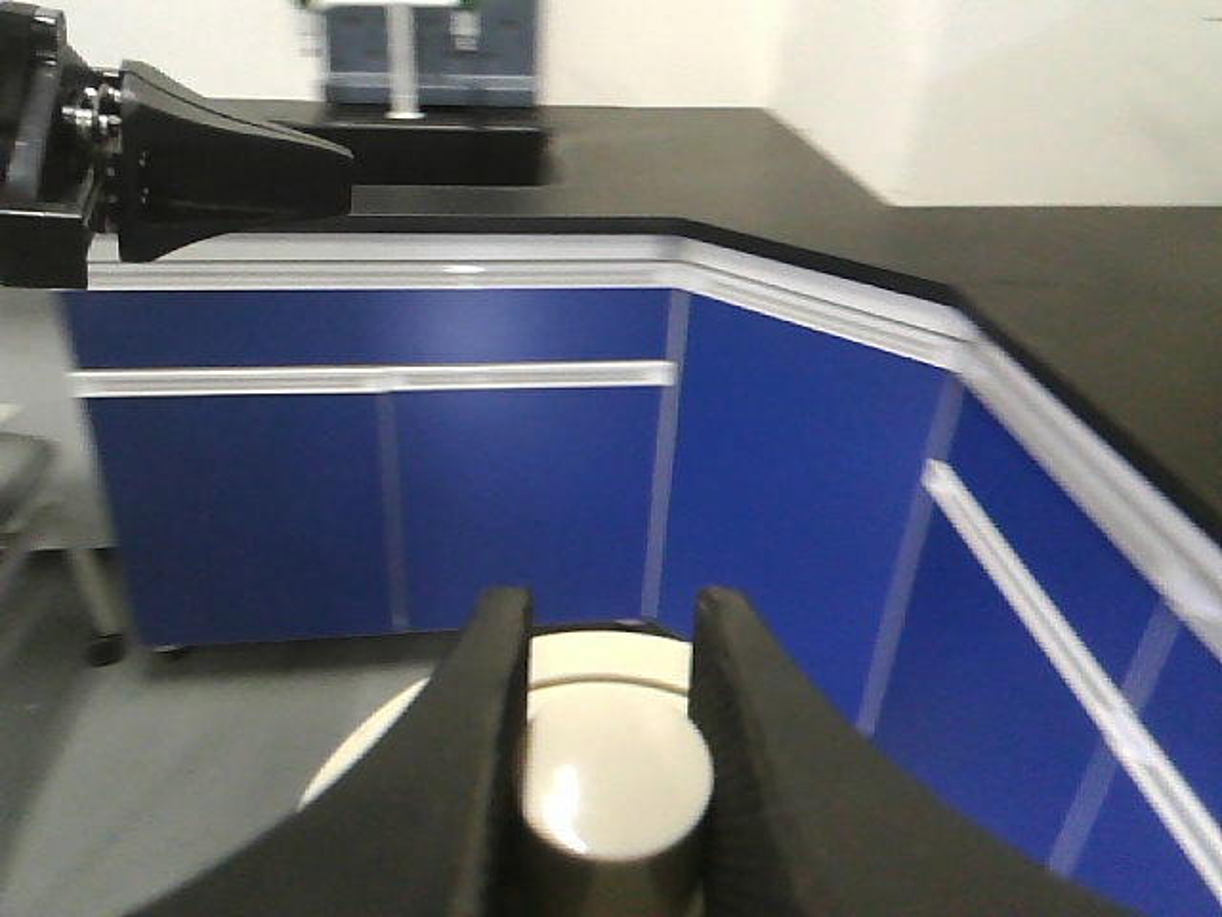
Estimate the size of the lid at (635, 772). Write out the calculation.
Actual size ≈ 1.8 cm
Edge pixels: (524, 772), (711, 772)
Size in pixels = 711 - 524 = 187 px
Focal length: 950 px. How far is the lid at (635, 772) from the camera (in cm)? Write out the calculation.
Distance from the camera = focal length · actual size / size in pixels = 950 · 1.8 / 187 = 9.1 cm
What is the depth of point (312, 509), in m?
1.365
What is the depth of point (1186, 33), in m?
1.284
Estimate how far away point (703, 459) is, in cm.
133.1
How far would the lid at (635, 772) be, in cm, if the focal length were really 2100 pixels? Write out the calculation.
Distance from the camera = focal length · actual size / size in pixels = 2100 · 1.8 / 187 = 20.2 cm
